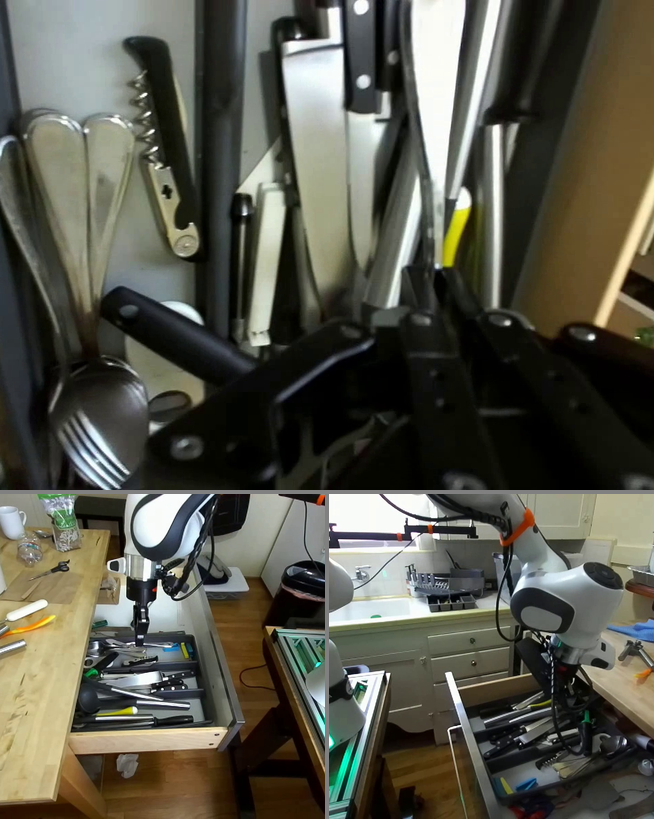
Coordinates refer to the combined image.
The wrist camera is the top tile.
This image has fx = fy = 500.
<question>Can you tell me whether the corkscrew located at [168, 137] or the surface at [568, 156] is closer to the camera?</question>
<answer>The corkscrew located at [168, 137]</answer>
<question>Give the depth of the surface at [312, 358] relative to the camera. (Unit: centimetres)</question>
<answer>Approx. 10.9 cm</answer>
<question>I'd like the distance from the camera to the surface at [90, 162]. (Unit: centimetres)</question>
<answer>Approx. 26.1 cm</answer>
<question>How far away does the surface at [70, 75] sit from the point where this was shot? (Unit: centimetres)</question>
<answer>Approx. 24.8 cm</answer>
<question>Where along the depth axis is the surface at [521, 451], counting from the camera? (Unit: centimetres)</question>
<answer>Approx. 8.5 cm</answer>
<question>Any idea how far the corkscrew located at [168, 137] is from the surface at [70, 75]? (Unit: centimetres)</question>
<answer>Approx. 5.3 cm</answer>
